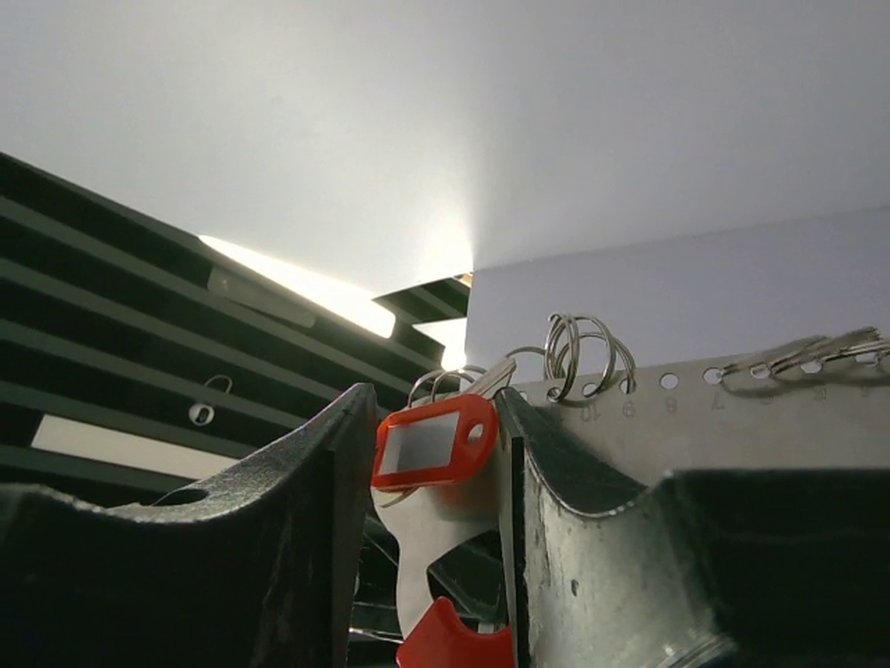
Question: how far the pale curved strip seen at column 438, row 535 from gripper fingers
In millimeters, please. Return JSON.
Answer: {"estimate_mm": 63}

